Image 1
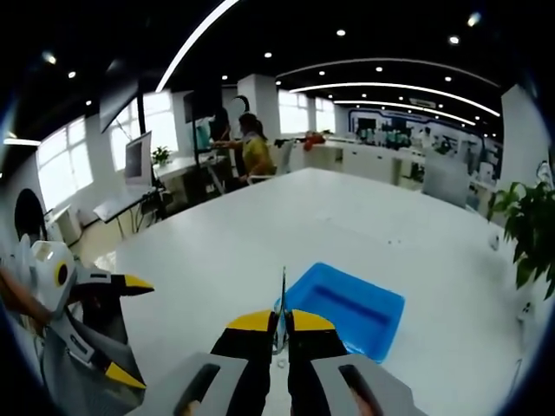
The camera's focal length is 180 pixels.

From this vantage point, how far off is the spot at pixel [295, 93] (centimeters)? 476 centimetres
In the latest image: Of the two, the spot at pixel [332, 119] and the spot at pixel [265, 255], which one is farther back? The spot at pixel [332, 119]
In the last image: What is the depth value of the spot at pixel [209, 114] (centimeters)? 147 centimetres
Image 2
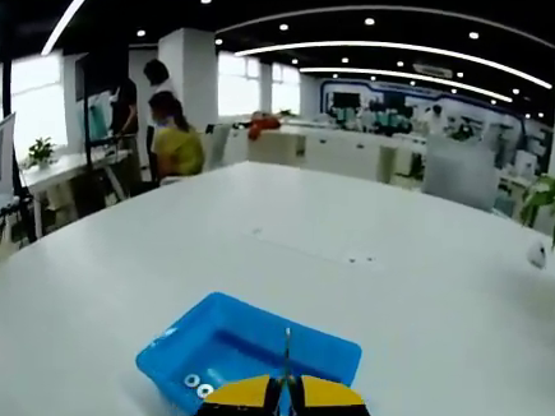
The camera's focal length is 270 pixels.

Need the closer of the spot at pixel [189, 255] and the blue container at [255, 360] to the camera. The blue container at [255, 360]
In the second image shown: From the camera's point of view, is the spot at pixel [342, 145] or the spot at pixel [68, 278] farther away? The spot at pixel [342, 145]
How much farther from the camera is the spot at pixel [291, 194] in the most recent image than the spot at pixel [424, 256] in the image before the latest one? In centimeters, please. 41 centimetres
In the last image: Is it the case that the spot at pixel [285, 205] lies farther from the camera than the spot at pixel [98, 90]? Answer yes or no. No
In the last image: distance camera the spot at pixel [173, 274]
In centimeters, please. 39 centimetres
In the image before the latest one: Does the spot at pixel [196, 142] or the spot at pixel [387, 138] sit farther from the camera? The spot at pixel [387, 138]
